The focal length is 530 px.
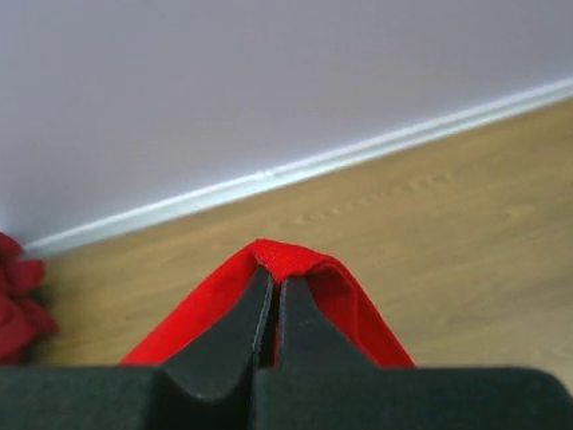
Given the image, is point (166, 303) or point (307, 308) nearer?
point (307, 308)

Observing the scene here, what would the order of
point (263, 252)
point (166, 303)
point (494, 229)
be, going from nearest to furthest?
point (263, 252) < point (494, 229) < point (166, 303)

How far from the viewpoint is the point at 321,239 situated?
0.693 m

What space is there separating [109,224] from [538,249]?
2.093ft

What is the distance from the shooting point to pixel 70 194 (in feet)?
2.634

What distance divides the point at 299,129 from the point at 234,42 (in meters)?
0.170

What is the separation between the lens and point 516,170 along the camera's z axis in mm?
627

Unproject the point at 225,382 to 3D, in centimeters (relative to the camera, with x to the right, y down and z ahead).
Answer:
(-0.8, 2.3, 7.3)

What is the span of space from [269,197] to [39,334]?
380mm

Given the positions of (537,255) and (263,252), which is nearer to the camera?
(263,252)

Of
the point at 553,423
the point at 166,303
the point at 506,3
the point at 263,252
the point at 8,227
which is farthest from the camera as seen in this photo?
the point at 8,227

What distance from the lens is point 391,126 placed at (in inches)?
28.04

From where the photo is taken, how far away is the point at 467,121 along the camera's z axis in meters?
0.684

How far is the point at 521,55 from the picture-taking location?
24.17 inches

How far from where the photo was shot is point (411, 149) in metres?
0.699

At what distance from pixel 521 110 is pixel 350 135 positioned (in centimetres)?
22.4

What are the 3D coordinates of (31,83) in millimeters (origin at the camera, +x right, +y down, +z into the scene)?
(-290, -149, 600)

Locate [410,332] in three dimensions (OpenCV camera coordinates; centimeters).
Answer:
(14.1, 13.4, 59.4)

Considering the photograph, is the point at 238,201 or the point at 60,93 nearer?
the point at 60,93

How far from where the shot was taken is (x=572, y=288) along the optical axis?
0.546 meters

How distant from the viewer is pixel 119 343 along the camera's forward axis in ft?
2.452

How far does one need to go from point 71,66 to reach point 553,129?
1.873 feet

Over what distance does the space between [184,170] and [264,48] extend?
25.7 centimetres
